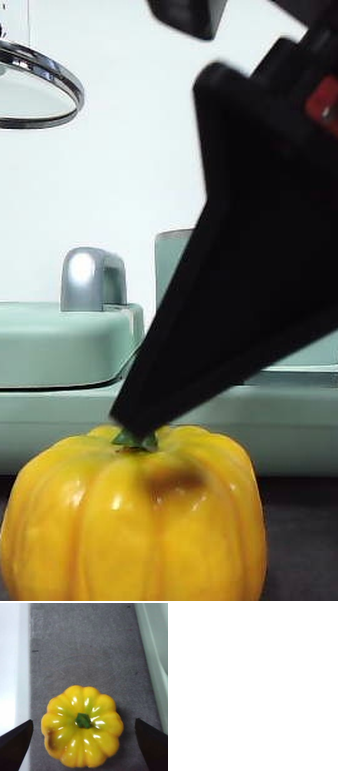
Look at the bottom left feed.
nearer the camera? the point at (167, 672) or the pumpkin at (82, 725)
That's the pumpkin at (82, 725).
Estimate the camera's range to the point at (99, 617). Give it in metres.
Its depth is about 0.236 metres.
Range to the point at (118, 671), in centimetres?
21.0 centimetres.
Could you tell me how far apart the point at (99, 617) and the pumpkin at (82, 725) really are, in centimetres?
They're about 17.6 centimetres apart.
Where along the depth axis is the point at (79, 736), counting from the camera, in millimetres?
The point at (79, 736) sits about 120 millimetres away.
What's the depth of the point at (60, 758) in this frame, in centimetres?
Roughly 11.7 centimetres.
